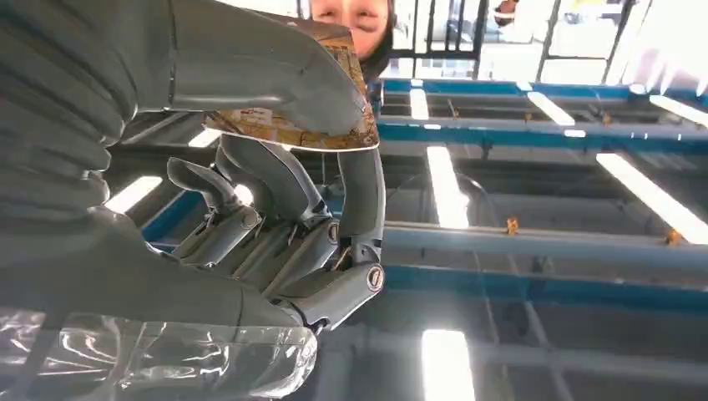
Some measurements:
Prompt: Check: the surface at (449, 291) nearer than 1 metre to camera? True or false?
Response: False

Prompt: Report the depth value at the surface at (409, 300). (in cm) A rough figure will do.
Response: 203 centimetres

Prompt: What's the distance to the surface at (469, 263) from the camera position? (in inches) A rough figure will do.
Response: 86 inches

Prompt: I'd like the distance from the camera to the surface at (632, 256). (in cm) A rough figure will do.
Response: 200 centimetres

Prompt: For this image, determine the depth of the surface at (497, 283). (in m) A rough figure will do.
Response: 1.99 metres

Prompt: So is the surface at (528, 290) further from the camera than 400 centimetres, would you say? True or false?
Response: False

